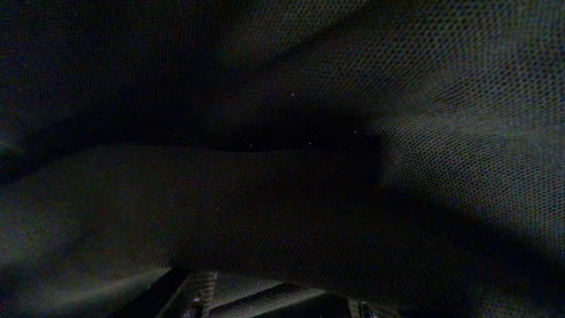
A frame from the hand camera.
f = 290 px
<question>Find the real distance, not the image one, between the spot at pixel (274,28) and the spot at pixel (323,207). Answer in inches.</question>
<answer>around 1.9 in</answer>
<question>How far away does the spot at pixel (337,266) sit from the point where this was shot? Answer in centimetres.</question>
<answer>around 7.4 cm</answer>
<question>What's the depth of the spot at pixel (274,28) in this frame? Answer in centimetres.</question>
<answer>around 7.3 cm</answer>
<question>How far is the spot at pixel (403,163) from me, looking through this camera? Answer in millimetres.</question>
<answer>around 82 mm</answer>
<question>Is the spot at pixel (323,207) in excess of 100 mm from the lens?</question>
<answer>no</answer>
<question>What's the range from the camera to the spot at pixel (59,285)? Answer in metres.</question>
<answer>around 0.107 m</answer>
